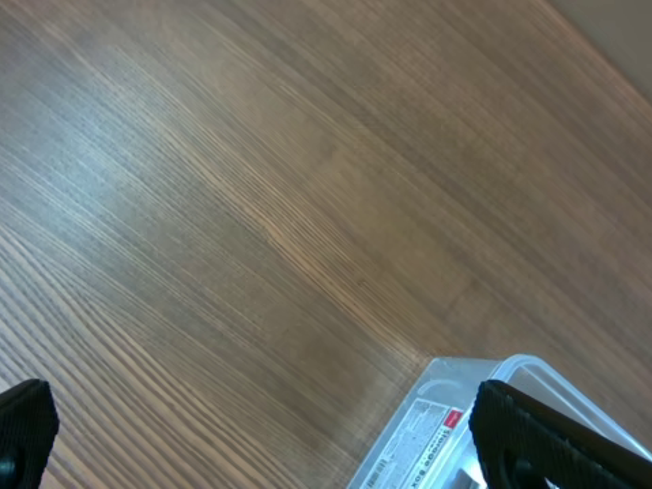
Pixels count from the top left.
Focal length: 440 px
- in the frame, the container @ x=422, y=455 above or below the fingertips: Below
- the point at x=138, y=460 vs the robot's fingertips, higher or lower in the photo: Lower
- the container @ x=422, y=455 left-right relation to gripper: Right
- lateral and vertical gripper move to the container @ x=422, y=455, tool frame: 9.6 cm right and 16.4 cm down
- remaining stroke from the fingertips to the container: 11.7 cm
